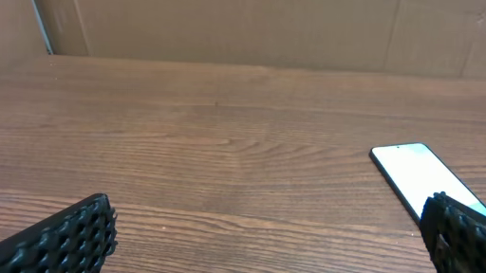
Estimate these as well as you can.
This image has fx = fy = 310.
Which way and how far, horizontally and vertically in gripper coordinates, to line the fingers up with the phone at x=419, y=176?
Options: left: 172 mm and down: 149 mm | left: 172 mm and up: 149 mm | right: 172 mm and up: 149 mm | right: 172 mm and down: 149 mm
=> right: 172 mm and down: 149 mm
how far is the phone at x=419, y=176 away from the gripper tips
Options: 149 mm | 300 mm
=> 300 mm
